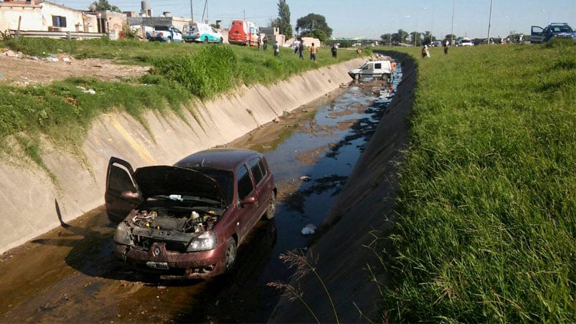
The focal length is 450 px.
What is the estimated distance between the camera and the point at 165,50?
2928cm

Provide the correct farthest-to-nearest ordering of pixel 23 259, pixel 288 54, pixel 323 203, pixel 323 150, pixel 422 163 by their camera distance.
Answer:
1. pixel 288 54
2. pixel 323 150
3. pixel 323 203
4. pixel 23 259
5. pixel 422 163

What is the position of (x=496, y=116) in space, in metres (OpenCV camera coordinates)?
(4.10, -0.90, 8.80)

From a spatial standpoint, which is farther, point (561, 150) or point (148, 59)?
point (148, 59)

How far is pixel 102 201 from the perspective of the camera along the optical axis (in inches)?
432

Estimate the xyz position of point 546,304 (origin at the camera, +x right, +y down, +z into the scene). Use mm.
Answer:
(1594, 879, 2766)

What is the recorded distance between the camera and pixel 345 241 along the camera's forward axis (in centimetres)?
708

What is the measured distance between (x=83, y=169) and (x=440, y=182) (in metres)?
8.77

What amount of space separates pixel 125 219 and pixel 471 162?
531 centimetres

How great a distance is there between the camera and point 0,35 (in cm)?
2562

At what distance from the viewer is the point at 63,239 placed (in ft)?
29.2

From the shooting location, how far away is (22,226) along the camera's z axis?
870cm

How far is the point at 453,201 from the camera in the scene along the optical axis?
4.92m

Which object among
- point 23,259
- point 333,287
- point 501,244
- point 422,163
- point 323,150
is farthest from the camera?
point 323,150

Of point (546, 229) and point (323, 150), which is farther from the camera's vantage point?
point (323, 150)

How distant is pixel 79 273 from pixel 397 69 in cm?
6361

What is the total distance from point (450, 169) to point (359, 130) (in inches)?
651

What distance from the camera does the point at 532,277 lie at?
3.22 meters

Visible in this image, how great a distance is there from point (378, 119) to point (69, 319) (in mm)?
21881

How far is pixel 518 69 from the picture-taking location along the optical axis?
17.0m

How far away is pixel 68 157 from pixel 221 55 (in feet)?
40.5

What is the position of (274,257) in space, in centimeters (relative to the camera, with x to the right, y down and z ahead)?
(-26, 180, 841)

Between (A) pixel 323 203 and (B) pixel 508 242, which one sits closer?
(B) pixel 508 242
